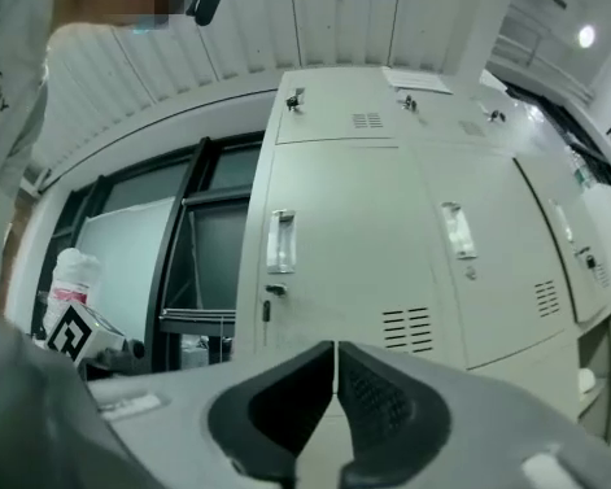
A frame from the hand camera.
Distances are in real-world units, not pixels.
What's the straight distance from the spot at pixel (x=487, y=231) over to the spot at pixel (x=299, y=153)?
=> Approximately 39.3 cm
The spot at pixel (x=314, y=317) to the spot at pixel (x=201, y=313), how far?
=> Approximately 103.1 cm
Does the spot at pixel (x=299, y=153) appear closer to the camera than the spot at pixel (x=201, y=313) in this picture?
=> Yes
